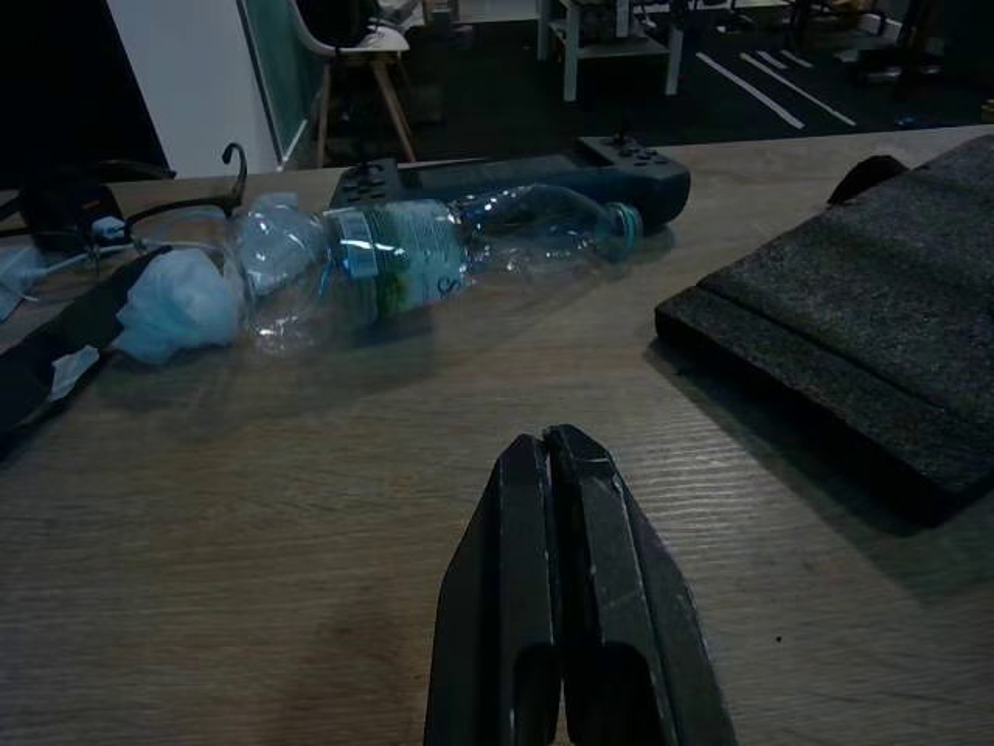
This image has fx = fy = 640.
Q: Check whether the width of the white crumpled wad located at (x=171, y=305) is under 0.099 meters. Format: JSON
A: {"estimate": true}
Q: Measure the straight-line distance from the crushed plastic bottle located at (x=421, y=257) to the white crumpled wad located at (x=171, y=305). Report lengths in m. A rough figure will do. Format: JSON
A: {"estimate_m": 0.11}
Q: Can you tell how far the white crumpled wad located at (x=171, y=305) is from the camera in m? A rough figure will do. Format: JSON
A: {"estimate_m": 0.28}
